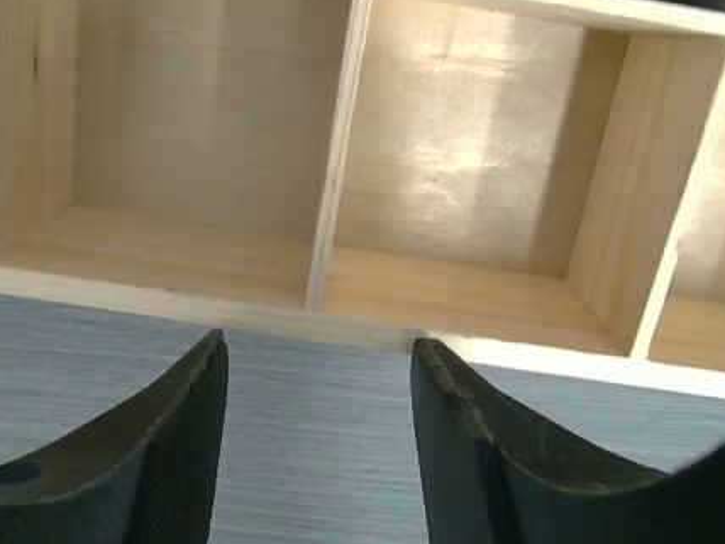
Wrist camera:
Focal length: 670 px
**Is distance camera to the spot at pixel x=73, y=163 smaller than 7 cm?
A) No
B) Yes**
A) No

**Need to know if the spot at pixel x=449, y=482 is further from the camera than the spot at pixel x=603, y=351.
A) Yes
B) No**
B) No

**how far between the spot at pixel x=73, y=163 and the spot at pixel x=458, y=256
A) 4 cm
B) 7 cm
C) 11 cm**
C) 11 cm

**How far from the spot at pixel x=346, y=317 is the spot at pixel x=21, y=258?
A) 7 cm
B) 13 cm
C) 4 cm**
A) 7 cm

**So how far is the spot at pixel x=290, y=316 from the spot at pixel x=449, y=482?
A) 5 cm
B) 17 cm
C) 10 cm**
A) 5 cm

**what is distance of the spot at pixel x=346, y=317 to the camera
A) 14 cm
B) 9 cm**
A) 14 cm

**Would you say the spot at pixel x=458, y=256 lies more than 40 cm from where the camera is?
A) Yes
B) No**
B) No

